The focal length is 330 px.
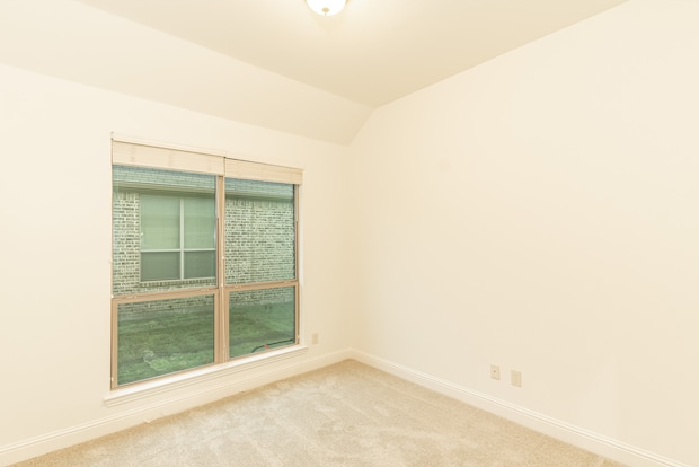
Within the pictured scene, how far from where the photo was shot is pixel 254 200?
342 centimetres

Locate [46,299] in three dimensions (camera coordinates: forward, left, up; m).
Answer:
(2.25, 2.02, -0.44)

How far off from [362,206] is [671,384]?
2.83m

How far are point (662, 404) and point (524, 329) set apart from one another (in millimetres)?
804

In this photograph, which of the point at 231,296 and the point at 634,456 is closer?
the point at 634,456

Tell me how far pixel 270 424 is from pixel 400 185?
2403 millimetres

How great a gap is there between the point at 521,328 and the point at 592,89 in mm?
1710

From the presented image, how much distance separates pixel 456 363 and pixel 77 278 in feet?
9.89

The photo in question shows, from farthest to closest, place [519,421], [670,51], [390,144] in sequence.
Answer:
1. [390,144]
2. [519,421]
3. [670,51]

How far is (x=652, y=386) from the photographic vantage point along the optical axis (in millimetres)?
1953

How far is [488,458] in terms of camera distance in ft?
6.90

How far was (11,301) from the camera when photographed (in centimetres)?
213

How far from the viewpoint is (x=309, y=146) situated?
144 inches

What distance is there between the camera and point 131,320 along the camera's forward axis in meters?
2.71

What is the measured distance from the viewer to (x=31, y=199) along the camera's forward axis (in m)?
2.21

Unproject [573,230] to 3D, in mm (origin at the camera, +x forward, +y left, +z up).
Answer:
(2249, -1512, 19)

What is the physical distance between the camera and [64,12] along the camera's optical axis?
200 cm

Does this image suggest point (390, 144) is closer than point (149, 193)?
No

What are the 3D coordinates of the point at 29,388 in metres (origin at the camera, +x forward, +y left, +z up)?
(2.18, 2.07, -1.00)

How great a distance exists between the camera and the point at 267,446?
2256 millimetres

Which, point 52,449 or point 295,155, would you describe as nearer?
point 52,449

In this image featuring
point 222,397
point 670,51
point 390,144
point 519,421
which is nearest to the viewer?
point 670,51

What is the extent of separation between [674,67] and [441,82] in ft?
5.18
